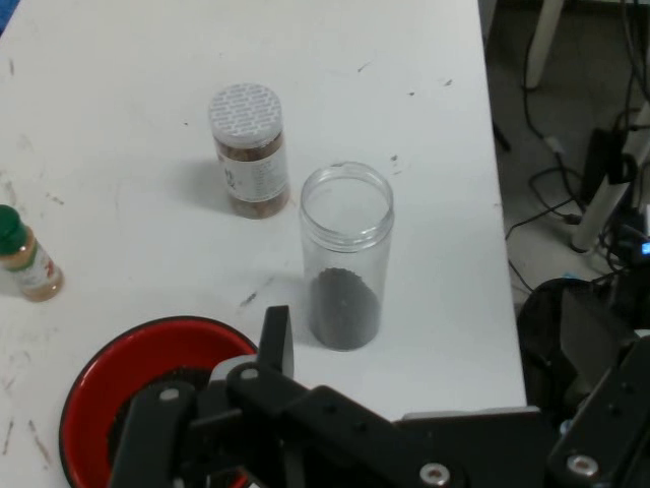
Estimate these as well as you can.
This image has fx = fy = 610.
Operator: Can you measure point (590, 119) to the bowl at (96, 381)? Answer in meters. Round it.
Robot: around 1.29 meters
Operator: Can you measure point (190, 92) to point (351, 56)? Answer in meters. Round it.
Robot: around 0.19 meters
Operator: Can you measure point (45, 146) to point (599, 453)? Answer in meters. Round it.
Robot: around 0.67 meters
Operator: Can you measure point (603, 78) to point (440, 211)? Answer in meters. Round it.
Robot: around 1.10 meters
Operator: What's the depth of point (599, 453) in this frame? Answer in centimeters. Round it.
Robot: around 10 centimeters
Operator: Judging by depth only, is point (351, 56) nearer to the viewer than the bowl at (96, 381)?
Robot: no
